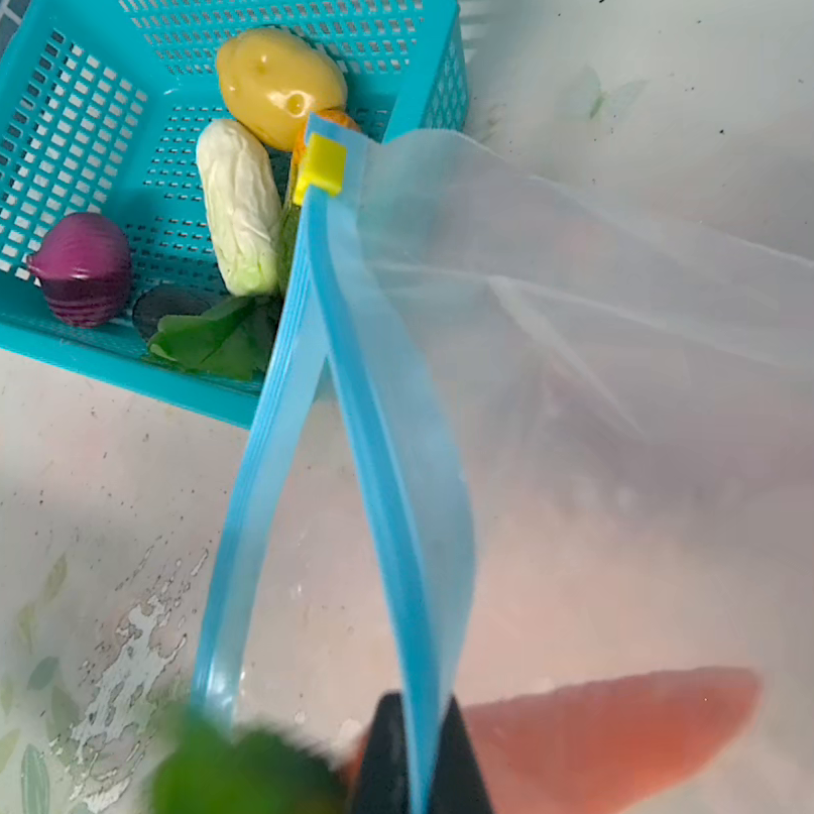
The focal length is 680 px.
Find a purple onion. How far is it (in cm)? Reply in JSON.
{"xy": [80, 264], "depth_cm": 45.8}
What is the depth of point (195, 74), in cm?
53.8
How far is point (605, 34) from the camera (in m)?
0.402
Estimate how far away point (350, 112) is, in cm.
47.1
